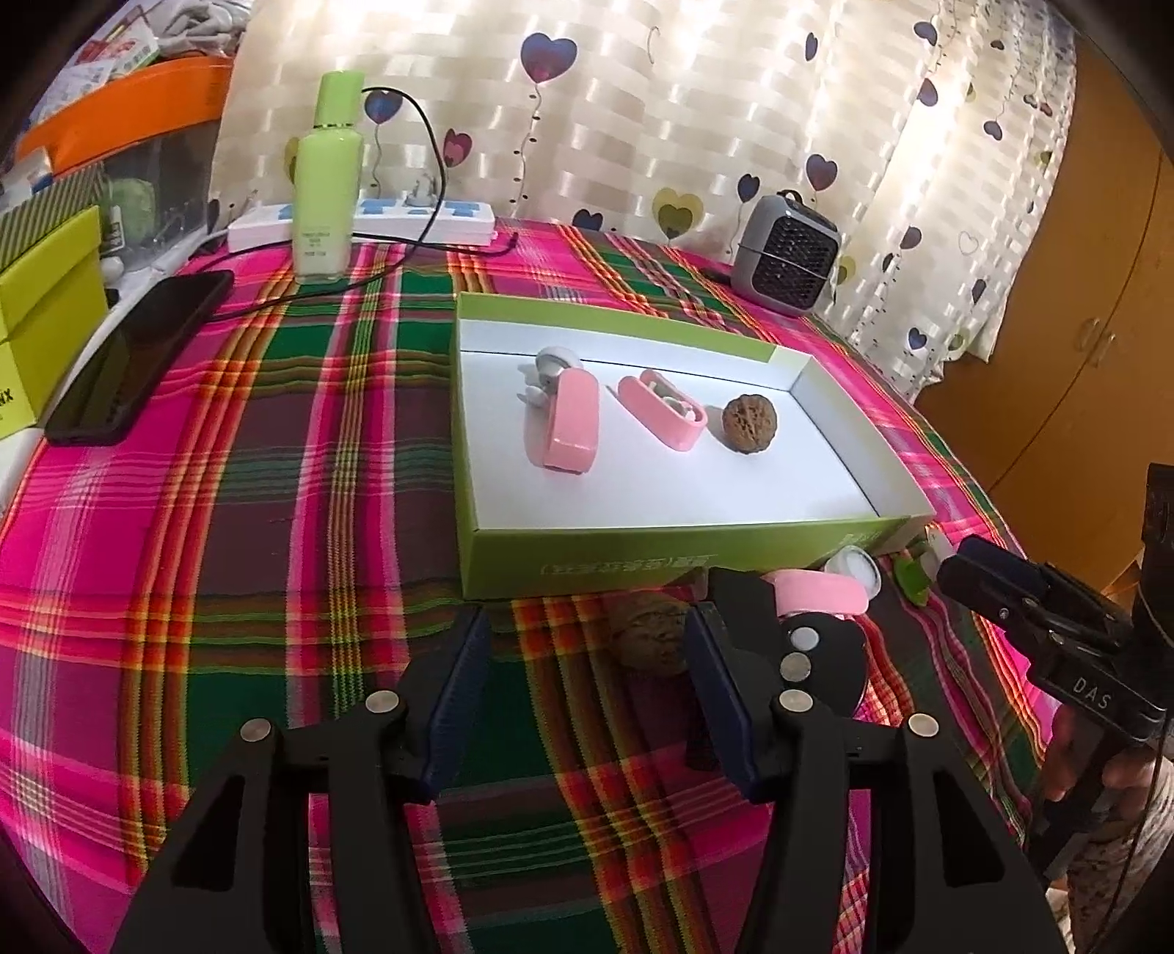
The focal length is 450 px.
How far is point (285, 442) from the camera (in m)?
0.156
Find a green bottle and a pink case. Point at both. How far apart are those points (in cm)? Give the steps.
Green bottle: at (328, 170), depth ~ 19.1 cm
Pink case: at (572, 419), depth ~ 17.4 cm
Difference in the image plane ~ 23.3 cm
Depth difference = 19.1 - 17.4 = 1.7 cm
Distance = sqrt(difference in the image plane**2 + depth difference**2) = sqrt(23.3**2 + 1.7**2) = 23.4 cm
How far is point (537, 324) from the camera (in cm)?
22.2
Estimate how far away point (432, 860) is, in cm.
8.2
